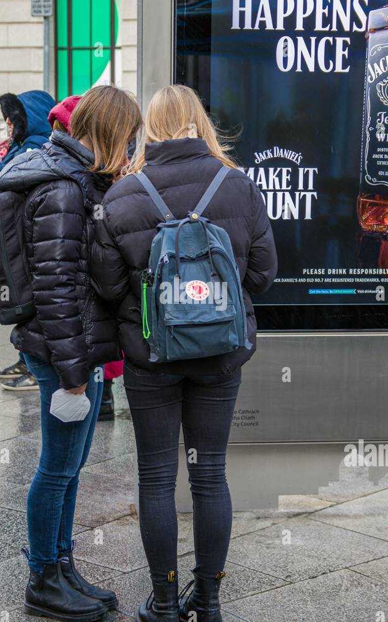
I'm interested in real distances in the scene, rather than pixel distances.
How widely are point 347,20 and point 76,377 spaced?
7.66ft

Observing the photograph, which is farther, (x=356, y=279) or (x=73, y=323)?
(x=356, y=279)

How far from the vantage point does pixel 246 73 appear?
4857 mm

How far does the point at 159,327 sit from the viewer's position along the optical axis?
3.47m

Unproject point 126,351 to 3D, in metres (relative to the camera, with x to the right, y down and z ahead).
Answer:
(-0.24, 0.14, 3.64)

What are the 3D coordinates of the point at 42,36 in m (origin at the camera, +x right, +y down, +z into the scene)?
(-2.63, -4.76, 18.12)

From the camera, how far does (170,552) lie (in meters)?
3.72

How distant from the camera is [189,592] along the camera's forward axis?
13.3 feet

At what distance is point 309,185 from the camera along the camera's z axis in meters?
4.96

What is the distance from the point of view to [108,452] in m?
6.01

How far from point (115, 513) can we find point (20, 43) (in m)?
14.8

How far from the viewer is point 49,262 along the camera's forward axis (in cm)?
354

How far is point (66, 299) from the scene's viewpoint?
355 centimetres

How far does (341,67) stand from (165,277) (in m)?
2.00

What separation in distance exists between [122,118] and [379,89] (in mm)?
1703

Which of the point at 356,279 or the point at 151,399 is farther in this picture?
the point at 356,279

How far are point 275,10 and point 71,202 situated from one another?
180cm

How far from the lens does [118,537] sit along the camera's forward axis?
15.4 ft

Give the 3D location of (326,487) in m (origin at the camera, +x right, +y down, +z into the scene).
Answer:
(0.66, 0.88, 5.17)

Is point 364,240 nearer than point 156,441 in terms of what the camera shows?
No

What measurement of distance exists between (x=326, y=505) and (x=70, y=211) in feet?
7.51
